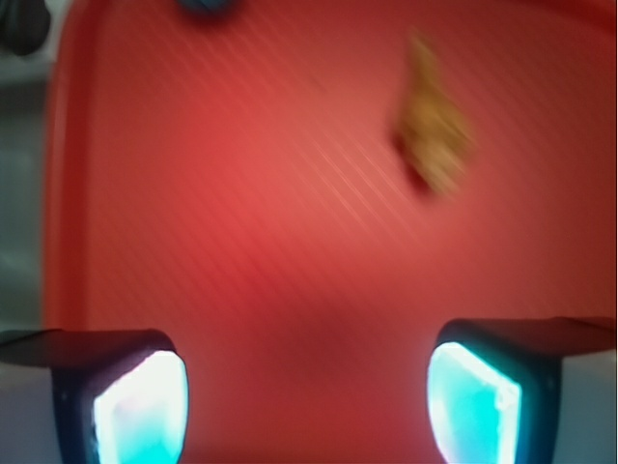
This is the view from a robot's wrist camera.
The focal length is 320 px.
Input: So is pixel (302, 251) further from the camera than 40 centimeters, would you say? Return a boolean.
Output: false
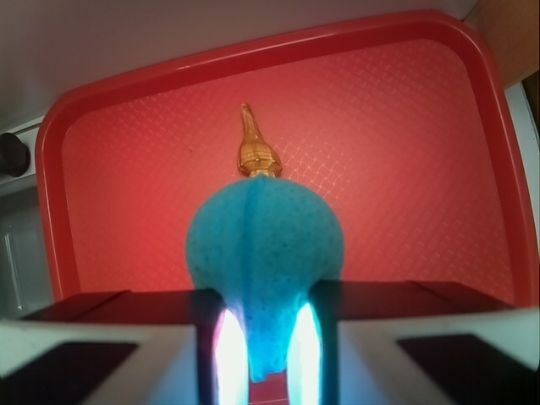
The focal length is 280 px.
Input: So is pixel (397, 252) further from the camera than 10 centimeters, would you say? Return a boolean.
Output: true
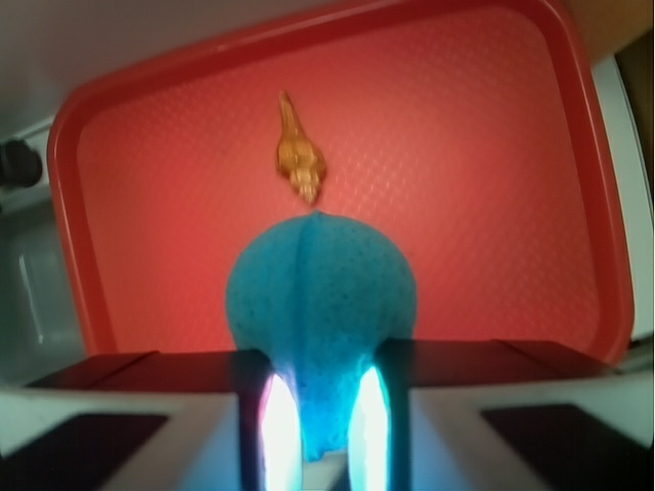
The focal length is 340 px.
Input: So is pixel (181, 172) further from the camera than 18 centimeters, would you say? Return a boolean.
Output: true
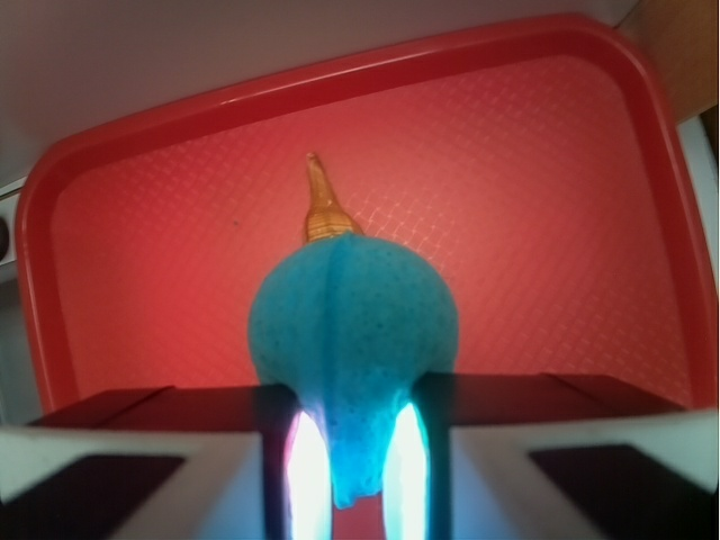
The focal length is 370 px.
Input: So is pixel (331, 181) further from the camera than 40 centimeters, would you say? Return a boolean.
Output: false
